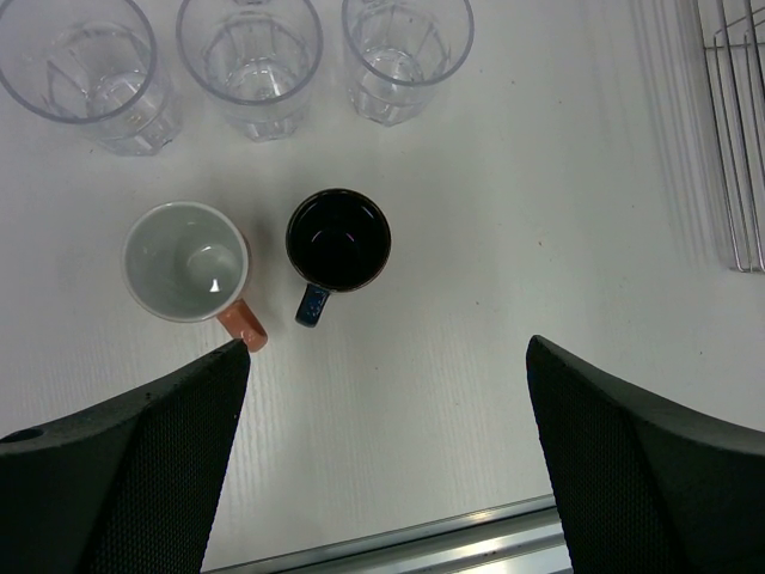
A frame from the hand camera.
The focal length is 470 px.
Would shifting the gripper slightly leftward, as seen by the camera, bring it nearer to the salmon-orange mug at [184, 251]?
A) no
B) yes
B
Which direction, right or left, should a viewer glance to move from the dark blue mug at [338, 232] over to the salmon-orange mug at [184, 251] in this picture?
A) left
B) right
A
